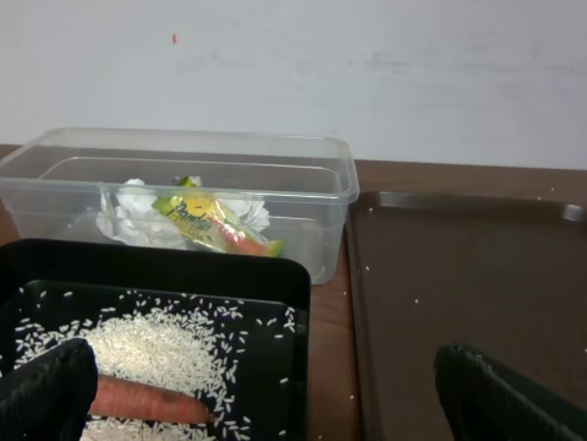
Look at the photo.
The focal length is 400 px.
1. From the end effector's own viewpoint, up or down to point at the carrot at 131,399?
down
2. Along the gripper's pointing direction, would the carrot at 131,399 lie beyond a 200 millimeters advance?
No
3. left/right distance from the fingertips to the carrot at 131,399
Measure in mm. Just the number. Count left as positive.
84
